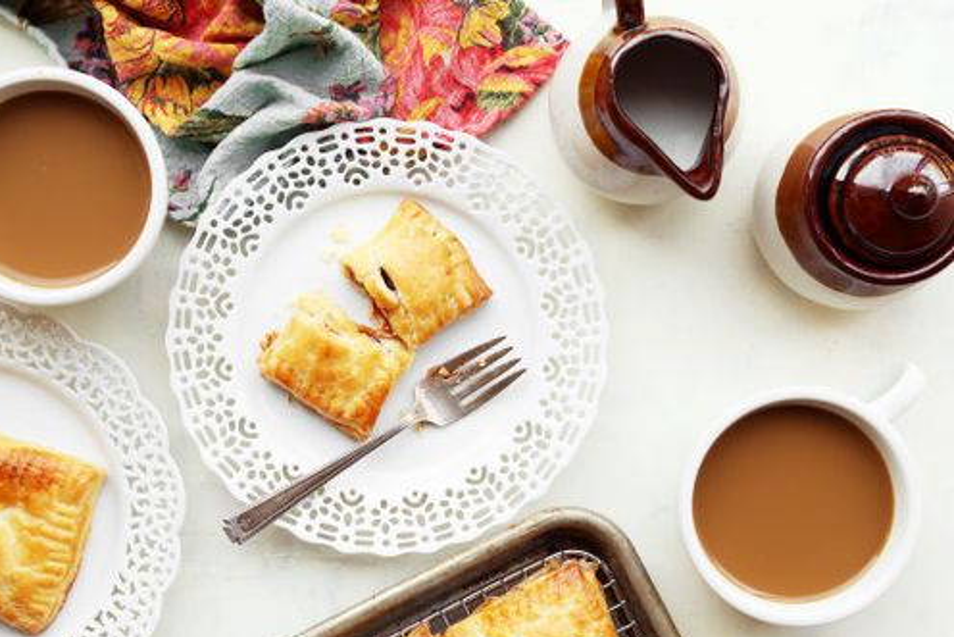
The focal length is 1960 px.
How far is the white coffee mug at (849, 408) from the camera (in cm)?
90.3
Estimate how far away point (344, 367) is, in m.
0.922
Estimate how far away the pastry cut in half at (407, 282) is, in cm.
92.3
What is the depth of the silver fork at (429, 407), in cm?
93.5
